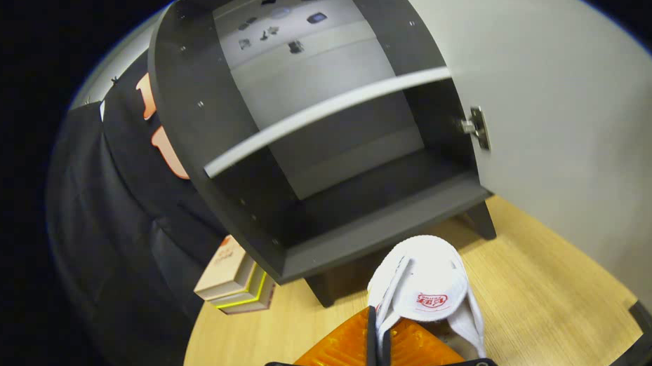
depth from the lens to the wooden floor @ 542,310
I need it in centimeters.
around 13.6 cm
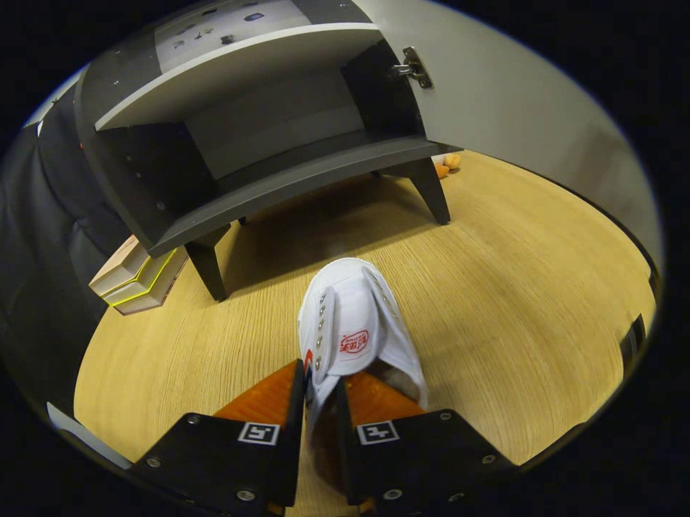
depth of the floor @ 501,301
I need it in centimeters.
around 17.4 cm
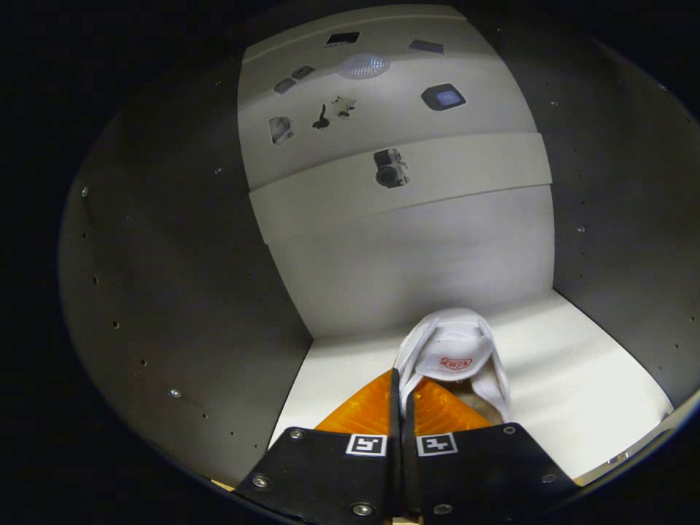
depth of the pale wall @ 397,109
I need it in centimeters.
around 19.5 cm
